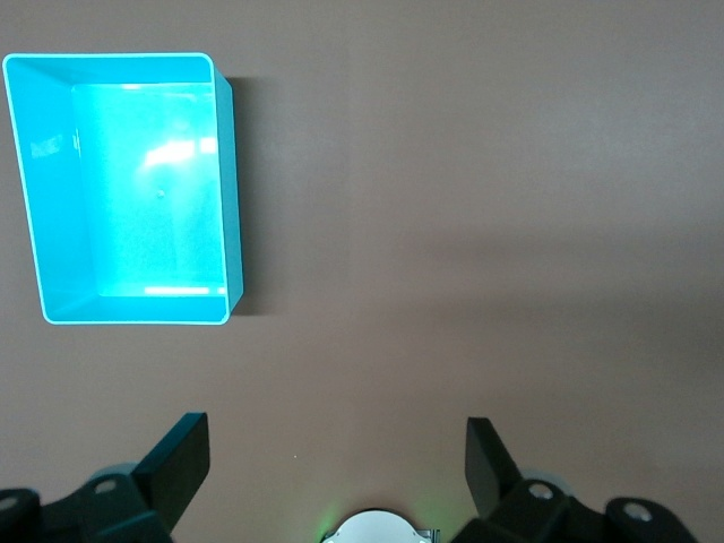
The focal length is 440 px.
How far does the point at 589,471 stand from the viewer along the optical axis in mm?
707

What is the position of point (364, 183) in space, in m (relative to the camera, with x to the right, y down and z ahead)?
(-0.001, -0.130, 0.616)

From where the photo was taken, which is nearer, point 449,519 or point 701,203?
point 701,203

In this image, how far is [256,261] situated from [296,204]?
104 mm

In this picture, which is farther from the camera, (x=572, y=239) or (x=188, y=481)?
(x=572, y=239)

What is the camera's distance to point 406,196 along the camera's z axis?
2.033 feet

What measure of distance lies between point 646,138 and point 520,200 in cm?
18.8

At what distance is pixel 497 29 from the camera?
1.881ft

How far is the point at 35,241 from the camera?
543 millimetres

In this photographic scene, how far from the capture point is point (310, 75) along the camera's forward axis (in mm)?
587

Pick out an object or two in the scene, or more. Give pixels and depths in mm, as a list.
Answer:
- cyan bin (232, 192): 588 mm

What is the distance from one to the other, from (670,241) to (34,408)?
100.6cm

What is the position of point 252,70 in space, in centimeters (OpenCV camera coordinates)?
(-15.2, -27.7, 58.7)

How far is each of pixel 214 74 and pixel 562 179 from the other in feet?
1.56

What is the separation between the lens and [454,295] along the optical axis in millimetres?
648

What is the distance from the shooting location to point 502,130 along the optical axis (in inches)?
23.60

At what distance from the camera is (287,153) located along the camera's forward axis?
0.61 meters

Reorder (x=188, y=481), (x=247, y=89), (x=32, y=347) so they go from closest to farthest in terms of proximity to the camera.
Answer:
(x=188, y=481) < (x=247, y=89) < (x=32, y=347)
